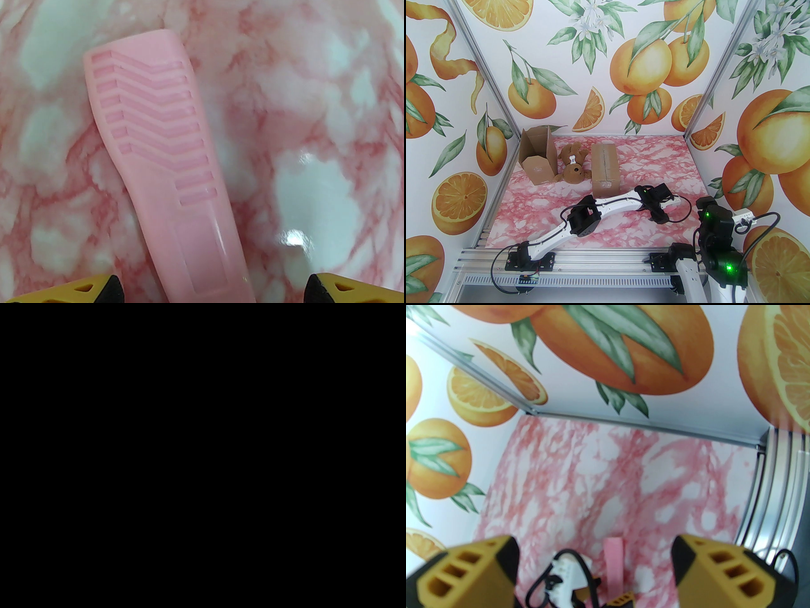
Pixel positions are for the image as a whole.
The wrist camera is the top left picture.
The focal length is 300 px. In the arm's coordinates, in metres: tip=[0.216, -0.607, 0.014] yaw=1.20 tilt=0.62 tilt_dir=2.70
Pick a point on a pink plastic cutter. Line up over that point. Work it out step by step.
Pink plastic cutter: pixel (171, 180)
Where the gripper would land: (197, 280)
Error right in the image ≈ -0.009 m
Error up in the image ≈ 0.034 m
Image right, in the arm's axes = (cos(yaw), sin(yaw)) = (cos(1.20), sin(1.20)) = (0.362, 0.932)
Image up, in the arm's axes = (-sin(yaw), cos(yaw)) = (-0.932, 0.362)
Move = error right × image right + error up × image up = -0.009 × (0.362, 0.932) + 0.034 × (-0.932, 0.362) = (-0.035, 0.004) m
Target = tip + move = (0.216, -0.607) + (-0.035, 0.004) = (0.181, -0.603) m
Length of the move = √((-0.035)² + 0.004²) = 0.035 m
Lined up to begin with (within 0.02 m)? 0.035 ≥ 0.02, so no
